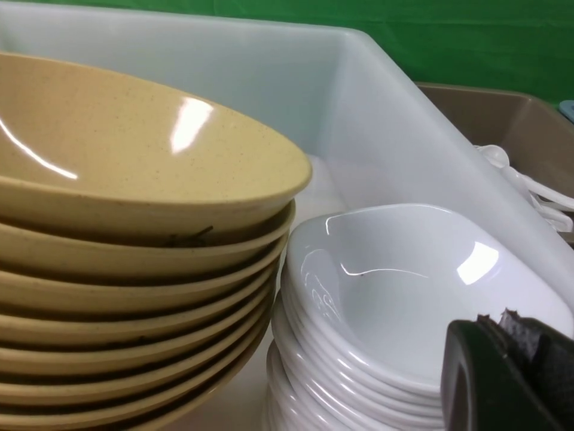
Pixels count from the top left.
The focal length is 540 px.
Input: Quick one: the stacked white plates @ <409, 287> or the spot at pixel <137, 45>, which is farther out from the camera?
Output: spot at pixel <137, 45>
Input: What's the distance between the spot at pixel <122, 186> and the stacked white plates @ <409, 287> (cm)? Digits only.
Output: 18.4
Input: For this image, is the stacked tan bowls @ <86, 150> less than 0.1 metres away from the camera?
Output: No
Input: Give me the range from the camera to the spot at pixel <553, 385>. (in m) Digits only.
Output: 0.091
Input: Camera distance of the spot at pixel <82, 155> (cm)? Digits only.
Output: 33.9
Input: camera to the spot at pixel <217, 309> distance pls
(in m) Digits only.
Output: 0.217
